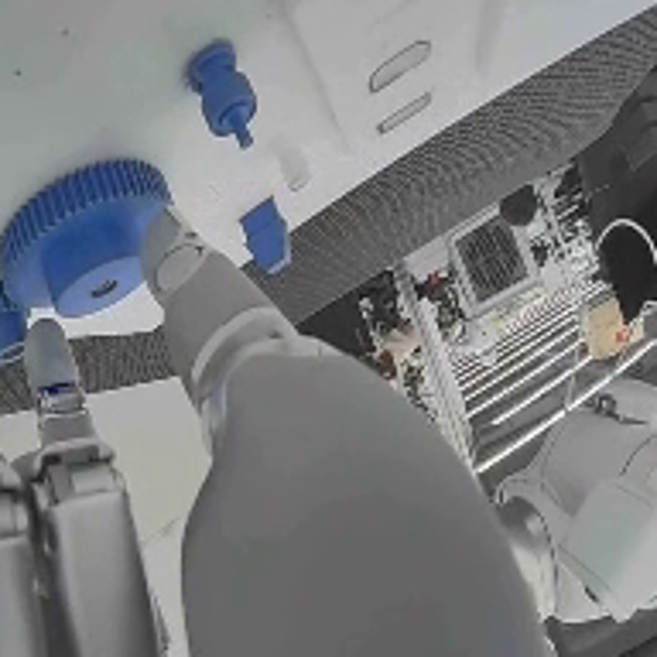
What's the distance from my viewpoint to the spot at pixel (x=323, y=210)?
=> 28.2 centimeters
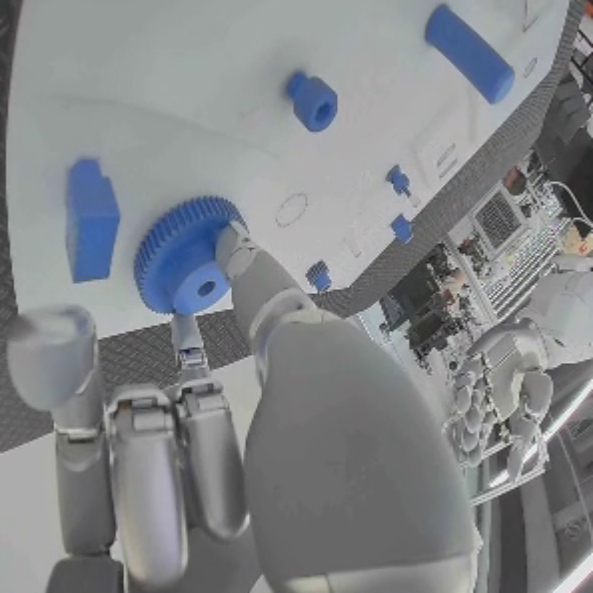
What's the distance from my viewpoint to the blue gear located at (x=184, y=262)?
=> 11.5 centimeters
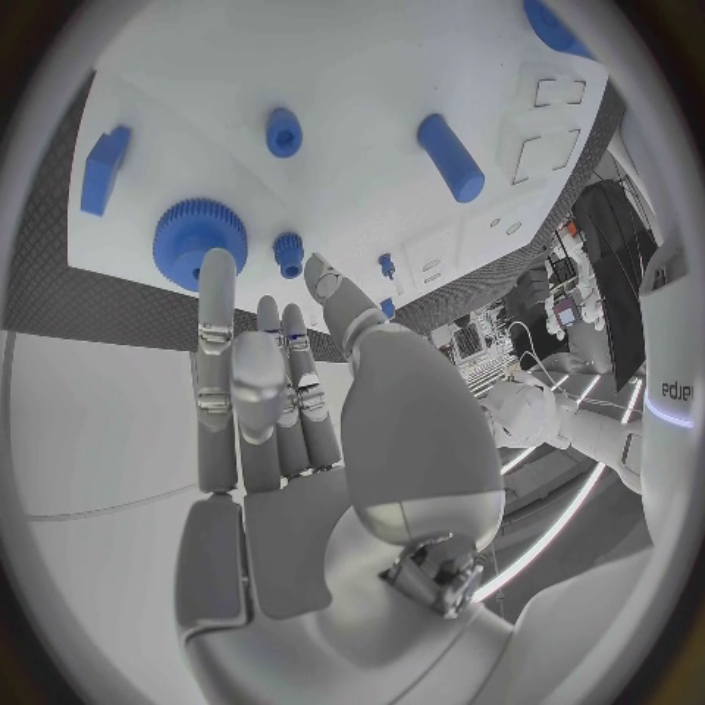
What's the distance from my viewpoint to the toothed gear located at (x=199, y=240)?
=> 8.6 centimeters
